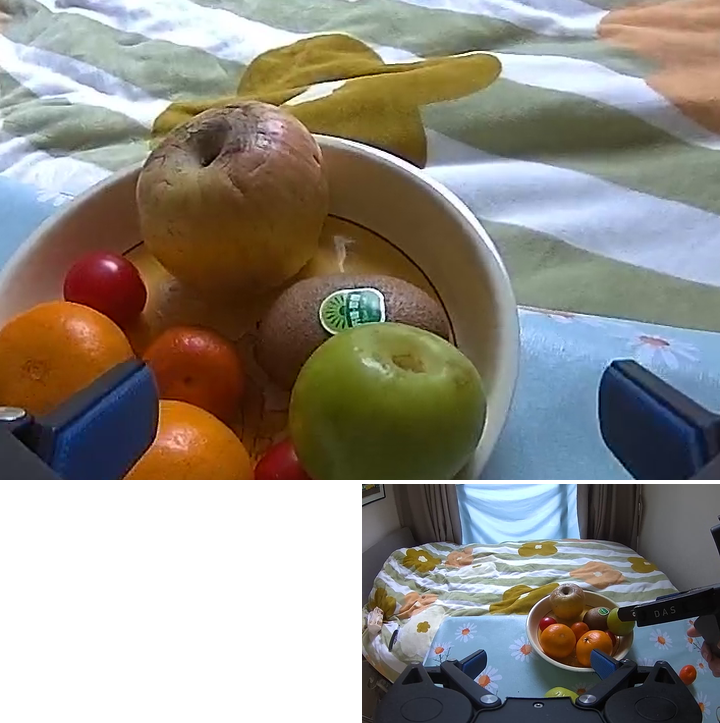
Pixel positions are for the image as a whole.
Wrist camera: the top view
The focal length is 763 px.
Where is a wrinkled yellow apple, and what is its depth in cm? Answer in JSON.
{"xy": [232, 197], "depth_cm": 25.0}
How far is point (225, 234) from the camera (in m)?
0.25
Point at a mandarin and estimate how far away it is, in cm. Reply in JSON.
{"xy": [190, 372], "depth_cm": 23.7}
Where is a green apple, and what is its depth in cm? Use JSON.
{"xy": [386, 413], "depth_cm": 18.5}
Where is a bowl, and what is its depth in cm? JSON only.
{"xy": [492, 265], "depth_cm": 25.3}
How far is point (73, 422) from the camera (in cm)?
10.1
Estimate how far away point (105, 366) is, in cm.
22.8
